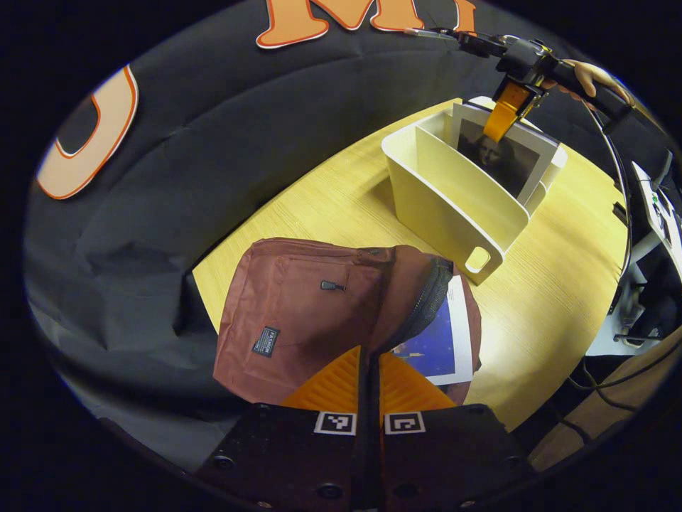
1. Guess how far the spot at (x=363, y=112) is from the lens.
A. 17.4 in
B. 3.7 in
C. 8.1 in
A
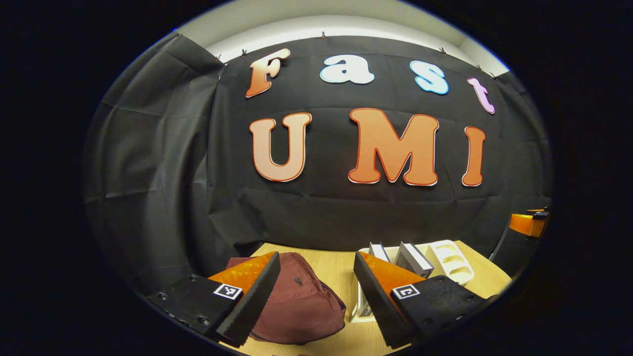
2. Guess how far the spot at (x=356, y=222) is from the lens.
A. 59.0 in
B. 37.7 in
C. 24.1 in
C
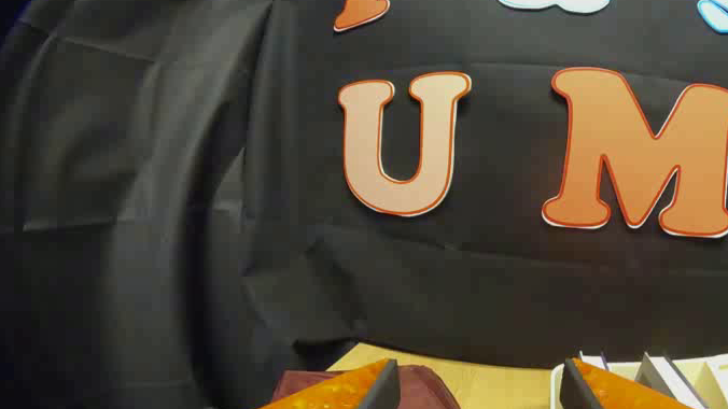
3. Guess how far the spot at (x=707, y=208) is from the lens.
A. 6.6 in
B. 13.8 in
B
